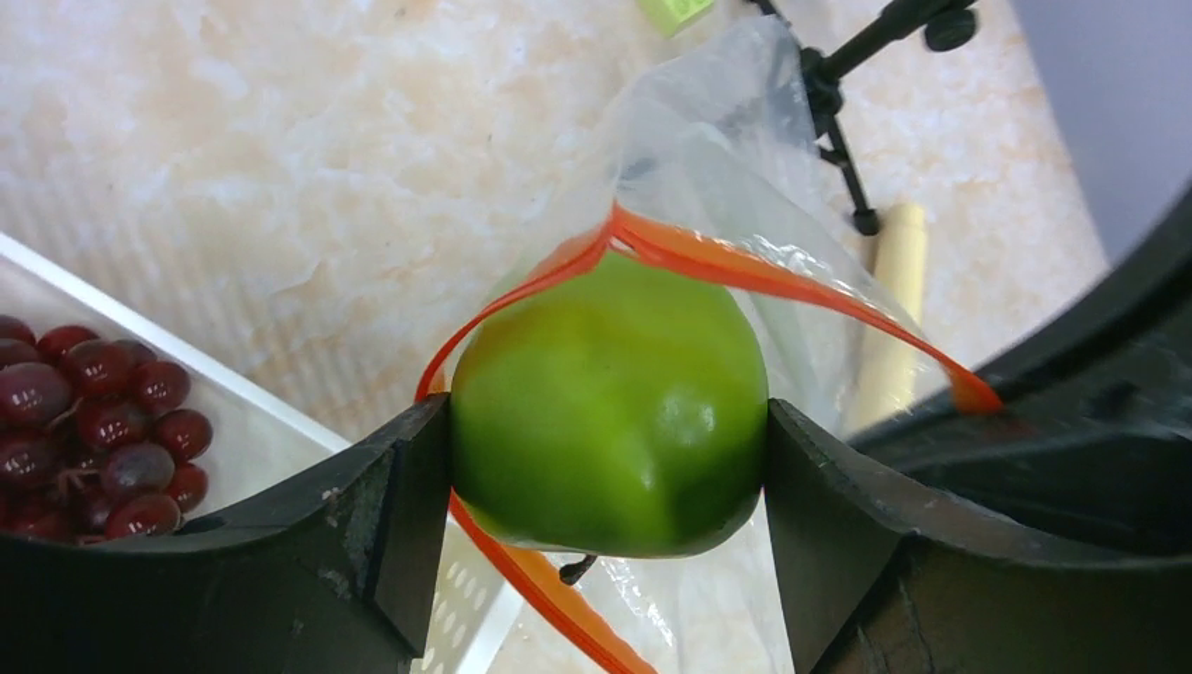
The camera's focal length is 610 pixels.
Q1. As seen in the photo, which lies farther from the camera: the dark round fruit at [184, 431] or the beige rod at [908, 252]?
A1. My answer is the beige rod.

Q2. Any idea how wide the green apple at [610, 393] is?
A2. It's about 2.7 inches across.

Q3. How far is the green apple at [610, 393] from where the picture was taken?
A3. About 4.6 inches.

